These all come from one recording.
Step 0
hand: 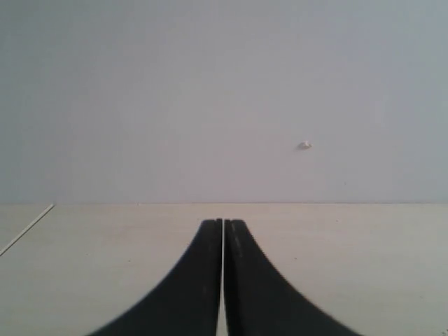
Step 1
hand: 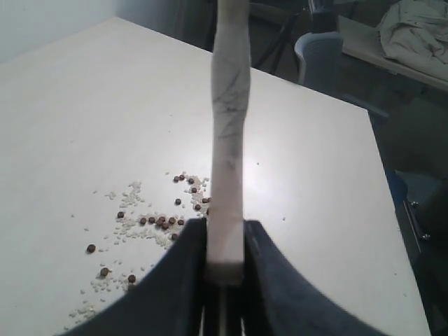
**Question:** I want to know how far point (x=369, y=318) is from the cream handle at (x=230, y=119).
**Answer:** 15 in

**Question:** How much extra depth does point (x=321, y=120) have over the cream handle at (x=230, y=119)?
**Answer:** 26 in

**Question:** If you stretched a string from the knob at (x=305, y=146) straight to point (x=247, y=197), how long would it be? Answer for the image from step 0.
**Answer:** 6 in

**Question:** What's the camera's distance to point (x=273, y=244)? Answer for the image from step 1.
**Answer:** 4 in

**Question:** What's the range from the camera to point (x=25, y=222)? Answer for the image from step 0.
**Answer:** 25 in

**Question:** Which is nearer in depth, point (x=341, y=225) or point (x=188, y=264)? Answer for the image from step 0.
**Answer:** Point (x=188, y=264)

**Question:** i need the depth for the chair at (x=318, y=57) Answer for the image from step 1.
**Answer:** 43 in

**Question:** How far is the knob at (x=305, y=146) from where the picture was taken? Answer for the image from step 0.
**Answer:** 26 in

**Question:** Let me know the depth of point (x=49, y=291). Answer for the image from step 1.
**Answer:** 12 in

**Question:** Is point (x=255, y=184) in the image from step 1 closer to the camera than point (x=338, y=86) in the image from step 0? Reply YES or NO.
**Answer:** YES

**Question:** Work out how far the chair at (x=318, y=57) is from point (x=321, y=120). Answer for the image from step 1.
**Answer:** 16 in

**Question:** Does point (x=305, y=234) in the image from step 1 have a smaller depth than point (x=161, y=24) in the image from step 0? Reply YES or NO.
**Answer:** YES

